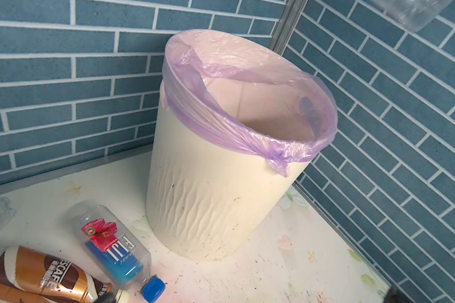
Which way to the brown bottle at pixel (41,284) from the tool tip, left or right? Left, as far as I can tell.
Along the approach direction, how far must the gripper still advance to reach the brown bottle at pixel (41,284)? Approx. 6.6 in.
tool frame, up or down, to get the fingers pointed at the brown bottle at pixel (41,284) It's down.
